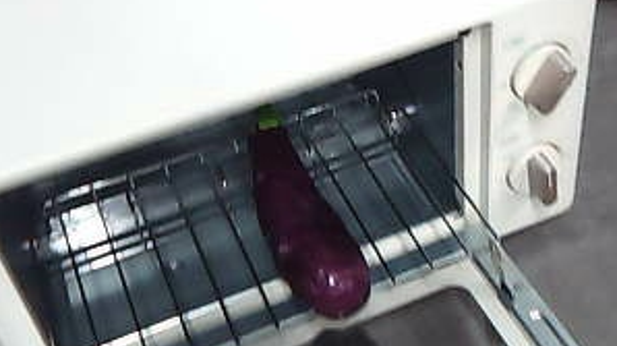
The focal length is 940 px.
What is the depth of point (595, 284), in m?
0.605
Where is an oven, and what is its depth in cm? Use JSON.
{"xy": [224, 7], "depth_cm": 50.3}
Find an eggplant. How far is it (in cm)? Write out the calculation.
Pixel: (309, 239)
Edges: (267, 245), (330, 205)
Span in pixels = √((330 − 267)² + (245 − 205)²) = 75 px
Real span ≈ 4.2 cm
Depth = focal length × real span / span in pixels = 940 × 4.2 / 75 = 52.6 cm
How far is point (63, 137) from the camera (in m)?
0.440
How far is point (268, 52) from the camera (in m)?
0.470
